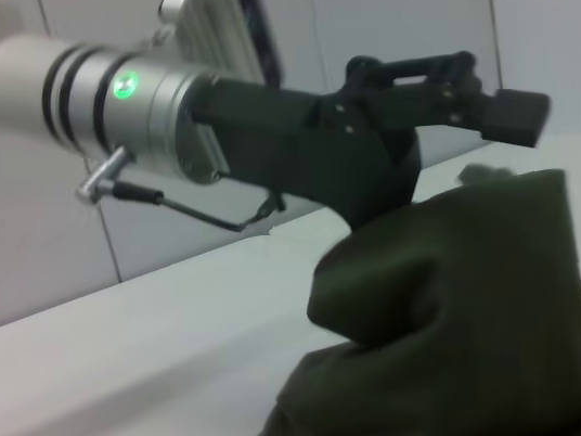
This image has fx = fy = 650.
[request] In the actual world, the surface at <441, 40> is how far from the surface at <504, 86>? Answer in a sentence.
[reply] The 3D distance between the surface at <441, 40> and the surface at <504, 86> comes to 6.6 in.
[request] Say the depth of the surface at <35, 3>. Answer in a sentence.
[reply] From where the picture was taken, the surface at <35, 3> is about 31.1 in away.
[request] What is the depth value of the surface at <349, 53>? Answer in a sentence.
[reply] In this image, the depth of the surface at <349, 53> is roughly 41.1 in.
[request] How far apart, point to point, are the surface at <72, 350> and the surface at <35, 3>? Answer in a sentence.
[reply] As the crow flies, the surface at <72, 350> to the surface at <35, 3> is 16.3 in.
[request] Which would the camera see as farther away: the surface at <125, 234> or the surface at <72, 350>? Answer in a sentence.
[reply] For the surface at <125, 234> versus the surface at <72, 350>, the deeper object is the surface at <125, 234>.
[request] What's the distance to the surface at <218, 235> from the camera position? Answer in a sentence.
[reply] Looking through the camera, the surface at <218, 235> is about 37.2 in away.
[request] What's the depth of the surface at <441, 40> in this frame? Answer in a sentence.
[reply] From the lens, the surface at <441, 40> is about 44.9 in away.
